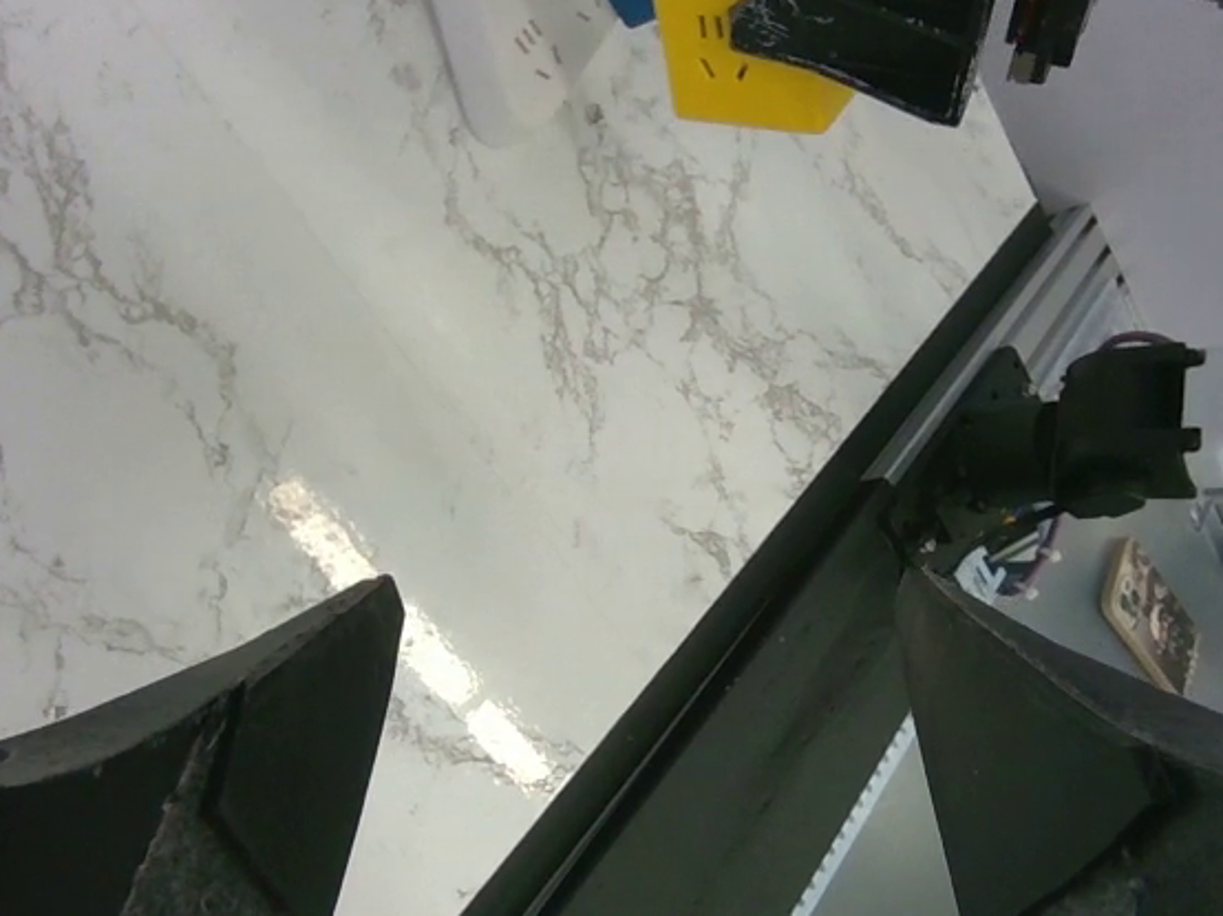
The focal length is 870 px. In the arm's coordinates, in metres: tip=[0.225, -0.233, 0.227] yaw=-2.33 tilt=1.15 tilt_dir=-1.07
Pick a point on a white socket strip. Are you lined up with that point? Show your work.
White socket strip: at (522, 18)
Where the gripper would land if lowered vertically: (324, 618)
Offset right in the image ≈ 0.055 m
Offset up in the image ≈ 0.250 m
Image right, in the arm's axes = (cos(yaw), sin(yaw)) = (cos(-2.33), sin(-2.33)) = (-0.688, -0.725)
Image up, in the arm's axes = (-sin(yaw), cos(yaw)) = (0.725, -0.688)
Move = offset right · image right + offset up · image up = 0.055 · (-0.688, -0.725) + 0.250 · (0.725, -0.688) = (0.143, -0.212) m
New position = tip + move = (0.225, -0.233) + (0.143, -0.212) = (0.368, -0.445) m
Distance to move = √(0.143² + (-0.212)²) = 0.256 m
Lined up (within 0.02 m)? 0.256 ≥ 0.02, so no
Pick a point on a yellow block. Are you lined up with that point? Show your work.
Yellow block: at (722, 84)
Where the gripper would land if lowered vertically: (324, 618)
Offset right in the image ≈ 0.085 m
Offset up in the image ≈ 0.176 m
Image right, in the arm's axes = (cos(yaw), sin(yaw)) = (cos(-2.33), sin(-2.33)) = (-0.688, -0.725)
Image up, in the arm's axes = (-sin(yaw), cos(yaw)) = (0.725, -0.688)
Move = offset right · image right + offset up · image up = 0.085 · (-0.688, -0.725) + 0.176 · (0.725, -0.688) = (0.069, -0.183) m
New position = tip + move = (0.225, -0.233) + (0.069, -0.183) = (0.294, -0.416) m
Distance to move = √(0.069² + (-0.183)²) = 0.196 m
Lined up (within 0.02 m)? 0.196 ≥ 0.02, so no
